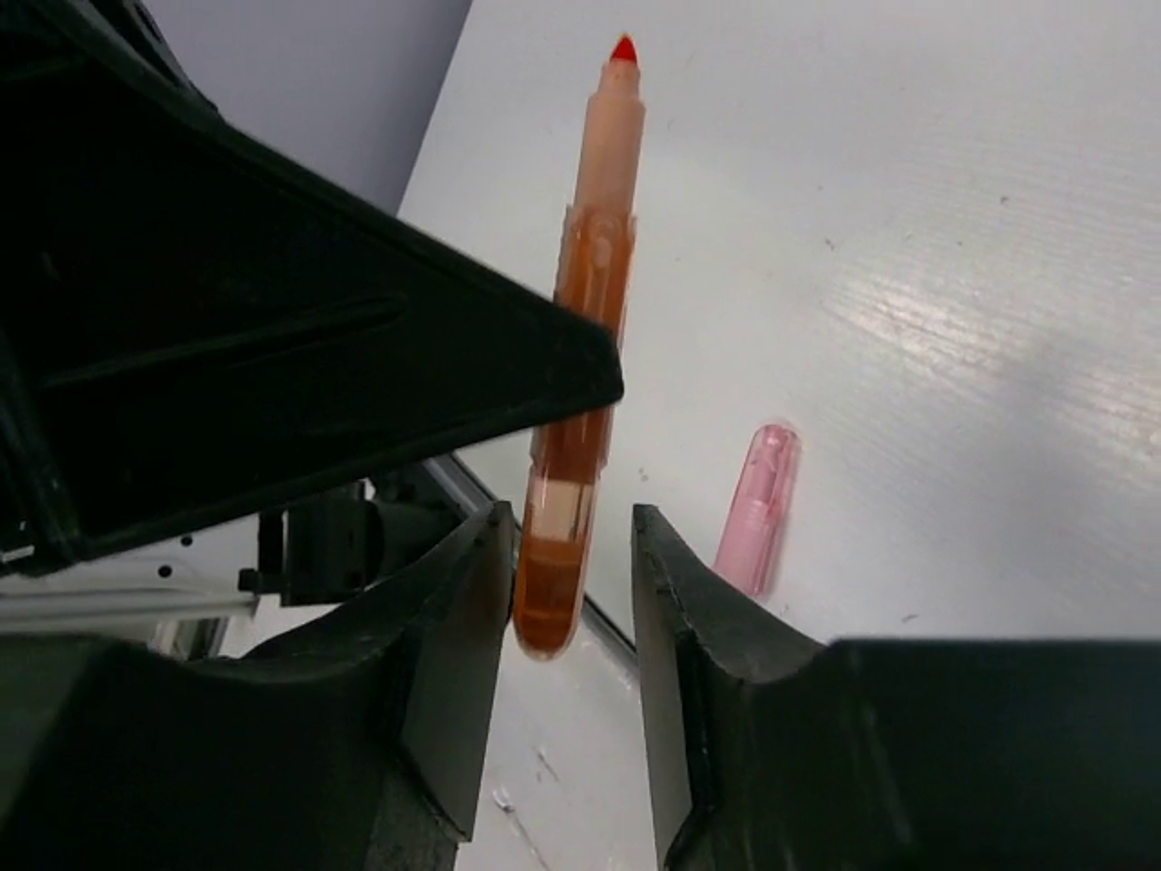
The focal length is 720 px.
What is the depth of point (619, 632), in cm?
41.6
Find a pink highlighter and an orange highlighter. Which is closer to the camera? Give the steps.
Pink highlighter: at (751, 534), depth ≈ 34.9 cm
Orange highlighter: at (570, 449), depth ≈ 12.5 cm
Depths: 12.5 < 34.9
Closer: orange highlighter
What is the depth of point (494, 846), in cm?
47.4
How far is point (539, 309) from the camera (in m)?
0.115
